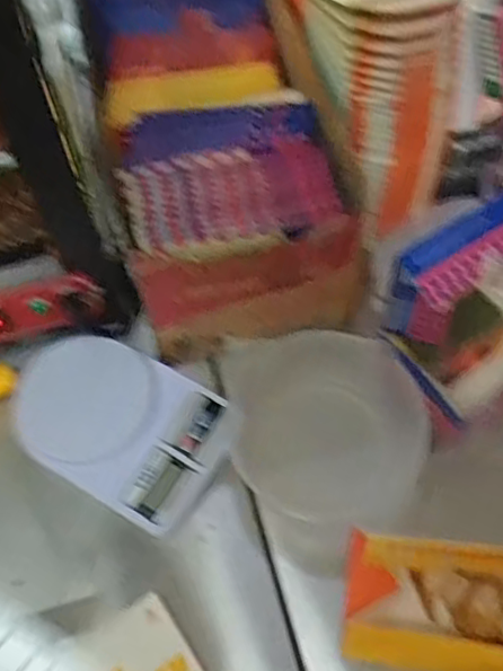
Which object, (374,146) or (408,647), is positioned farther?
(374,146)

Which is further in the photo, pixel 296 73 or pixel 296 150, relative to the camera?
pixel 296 73

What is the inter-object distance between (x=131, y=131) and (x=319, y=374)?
0.28m

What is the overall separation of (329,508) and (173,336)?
20.8 cm

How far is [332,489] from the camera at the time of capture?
62.2cm

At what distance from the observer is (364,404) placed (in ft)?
2.17

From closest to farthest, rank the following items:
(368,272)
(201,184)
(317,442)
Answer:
(201,184)
(317,442)
(368,272)

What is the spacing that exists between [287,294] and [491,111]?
0.33m

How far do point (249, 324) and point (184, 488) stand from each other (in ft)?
0.52

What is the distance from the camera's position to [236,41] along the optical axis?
0.71 m

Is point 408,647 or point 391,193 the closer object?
point 408,647

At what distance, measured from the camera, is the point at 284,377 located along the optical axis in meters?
0.67

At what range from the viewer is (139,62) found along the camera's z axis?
0.74 meters

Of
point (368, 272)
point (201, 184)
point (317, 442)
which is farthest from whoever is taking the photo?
point (368, 272)

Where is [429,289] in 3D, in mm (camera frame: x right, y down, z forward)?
(138, -36, 552)

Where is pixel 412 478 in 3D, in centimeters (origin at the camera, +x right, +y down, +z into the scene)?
(14.5, 12.9, 63.0)

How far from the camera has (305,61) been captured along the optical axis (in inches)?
25.76

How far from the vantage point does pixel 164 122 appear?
612 millimetres

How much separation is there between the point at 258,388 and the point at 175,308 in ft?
0.39

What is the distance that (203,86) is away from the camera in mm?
663

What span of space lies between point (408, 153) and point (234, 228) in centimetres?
21.3

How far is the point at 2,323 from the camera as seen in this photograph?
2.142ft

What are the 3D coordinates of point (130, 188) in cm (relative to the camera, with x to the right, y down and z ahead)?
(-9.8, -11.8, 58.0)
